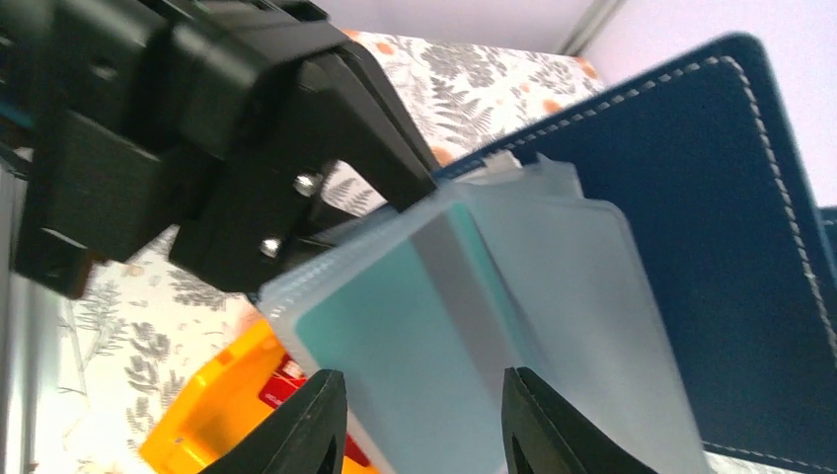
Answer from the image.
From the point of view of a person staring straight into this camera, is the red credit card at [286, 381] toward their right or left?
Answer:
right
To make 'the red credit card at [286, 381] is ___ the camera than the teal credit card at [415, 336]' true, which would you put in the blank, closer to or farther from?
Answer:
farther from
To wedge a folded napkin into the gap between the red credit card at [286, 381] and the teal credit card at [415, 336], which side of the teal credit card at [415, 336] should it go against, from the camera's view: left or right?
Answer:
left
